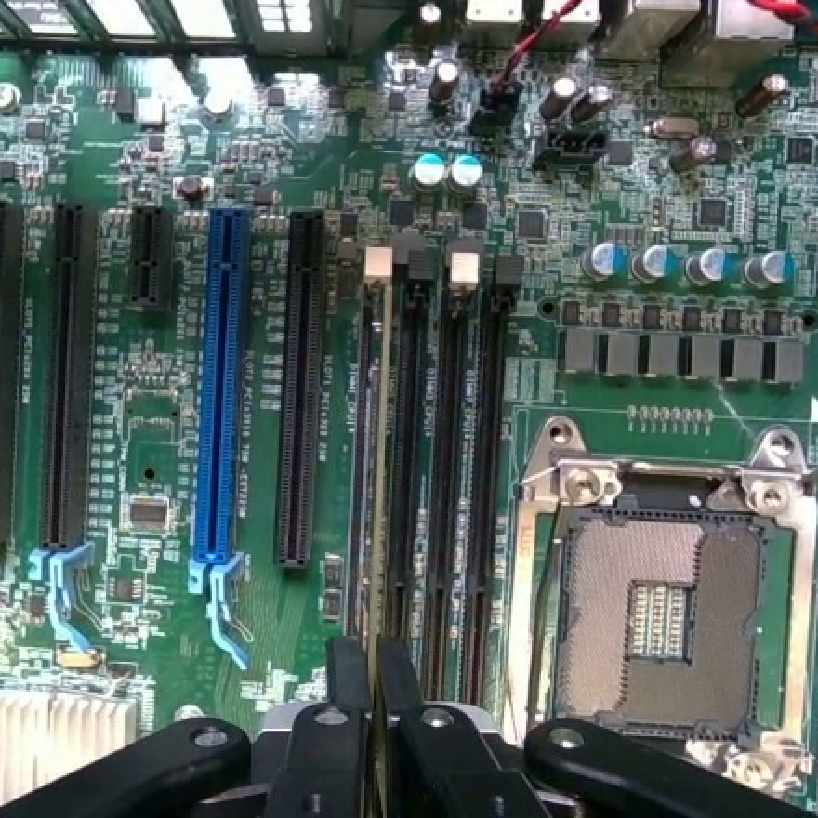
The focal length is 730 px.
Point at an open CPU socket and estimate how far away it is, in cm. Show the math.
Pixel: (662, 614)
Edges: (512, 598), (810, 613)
Apparent span = √((810 − 512)² + (613 − 598)²) = 298 px
Actual span ≈ 7.6 cm
Distance from the camera = focal length × actual span / apparent span = 730 × 7.6 / 298 = 18.6 cm
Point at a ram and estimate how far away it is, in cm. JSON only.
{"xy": [376, 465], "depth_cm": 18.3}
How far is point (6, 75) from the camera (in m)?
0.198
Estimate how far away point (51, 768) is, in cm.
19.3
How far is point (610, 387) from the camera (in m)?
0.190
